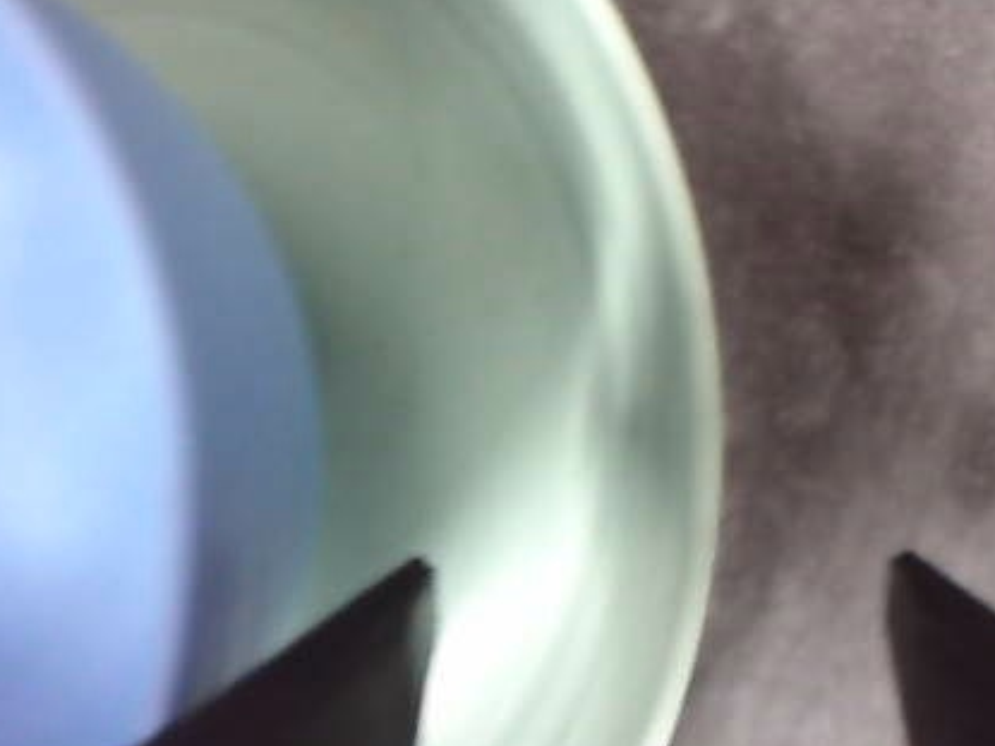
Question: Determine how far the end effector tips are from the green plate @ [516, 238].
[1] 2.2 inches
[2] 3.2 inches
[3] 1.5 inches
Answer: [1] 2.2 inches

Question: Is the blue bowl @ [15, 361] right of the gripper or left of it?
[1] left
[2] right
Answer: [1] left

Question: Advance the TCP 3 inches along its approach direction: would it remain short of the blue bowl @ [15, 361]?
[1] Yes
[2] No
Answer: [2] No

